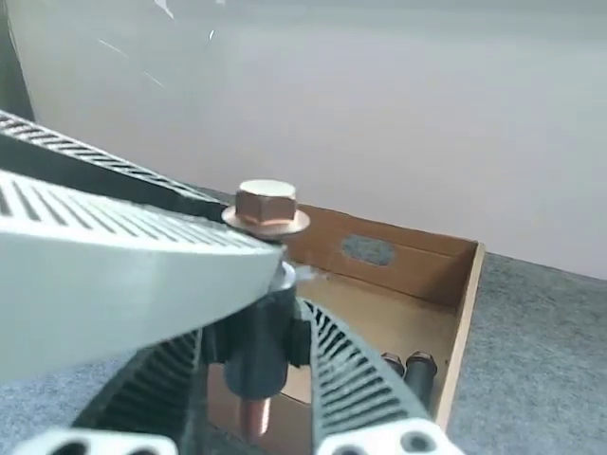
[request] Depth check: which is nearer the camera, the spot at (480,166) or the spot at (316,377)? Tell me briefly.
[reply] Going with the spot at (316,377).
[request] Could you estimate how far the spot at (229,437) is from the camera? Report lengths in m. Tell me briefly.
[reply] Estimated at 0.255 meters.
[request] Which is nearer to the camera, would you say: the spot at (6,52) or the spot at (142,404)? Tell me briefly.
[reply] The spot at (142,404), I think.
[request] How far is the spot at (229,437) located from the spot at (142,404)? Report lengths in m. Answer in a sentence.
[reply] They're about 0.196 meters apart.
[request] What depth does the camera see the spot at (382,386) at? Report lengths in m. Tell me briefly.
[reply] Looks like 0.089 meters.
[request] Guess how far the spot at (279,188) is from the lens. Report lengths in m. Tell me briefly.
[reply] About 0.101 meters.
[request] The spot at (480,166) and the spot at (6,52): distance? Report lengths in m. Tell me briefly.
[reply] Somewhere around 0.675 meters.
